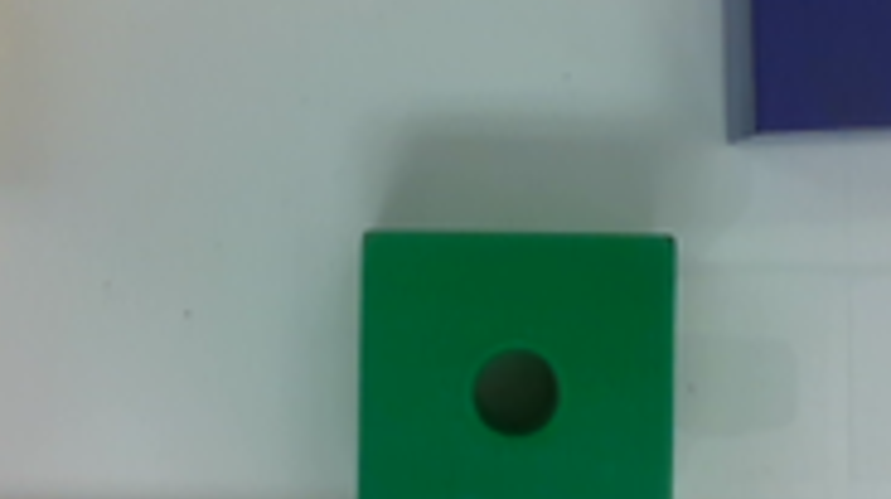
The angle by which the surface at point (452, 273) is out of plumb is 90 deg.
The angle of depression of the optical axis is 89 deg.
